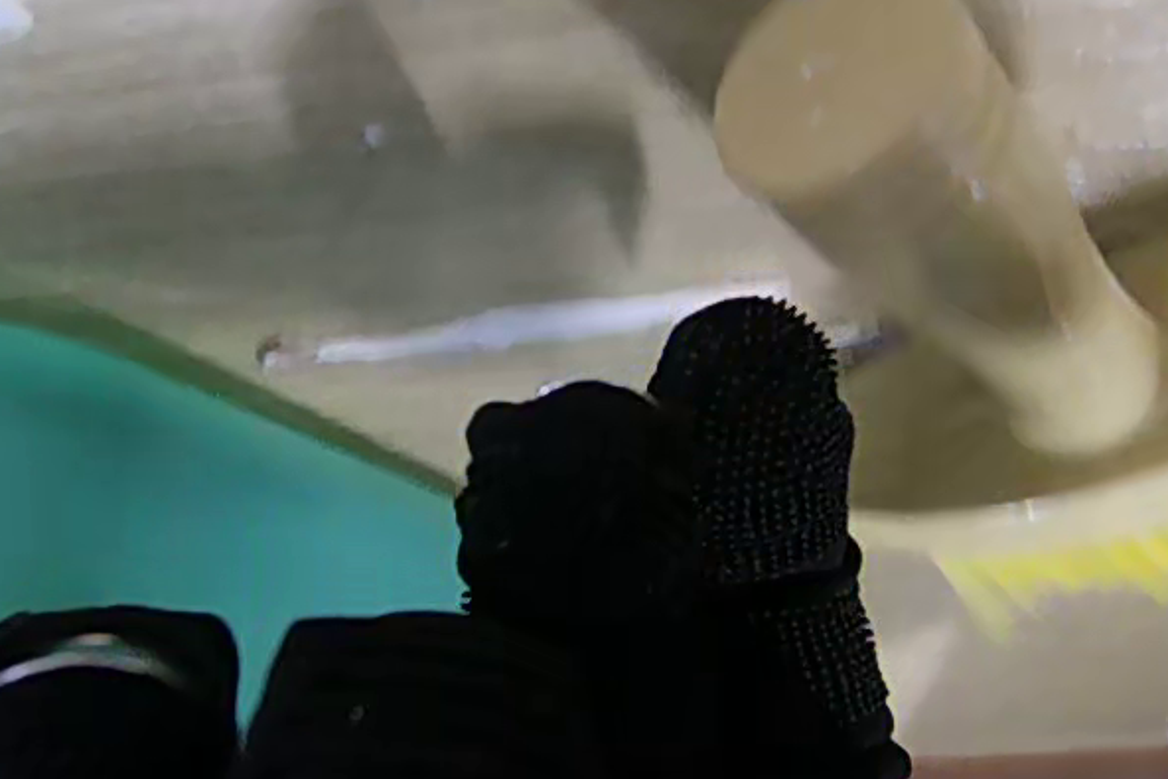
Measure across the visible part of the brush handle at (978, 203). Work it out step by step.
Real size ≈ 1.9 cm
Edge pixels: (854, 279), (1054, 157)
Size in the image = √((1054 − 854)² + (279 − 157)²) = 234 px
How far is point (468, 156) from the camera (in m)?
0.115
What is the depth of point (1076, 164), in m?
0.119
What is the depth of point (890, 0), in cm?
8.0
